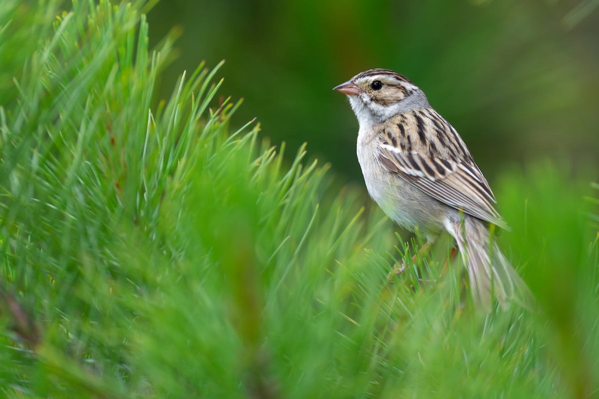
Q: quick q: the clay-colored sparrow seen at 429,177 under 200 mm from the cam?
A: no
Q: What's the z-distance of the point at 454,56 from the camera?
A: 366 mm
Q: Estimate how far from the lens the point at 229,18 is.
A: 369 mm
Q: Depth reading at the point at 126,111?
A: 225 mm
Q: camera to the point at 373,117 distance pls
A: 419 mm
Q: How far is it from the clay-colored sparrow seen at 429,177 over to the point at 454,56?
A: 48 mm
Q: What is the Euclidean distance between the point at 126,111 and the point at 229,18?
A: 153 mm
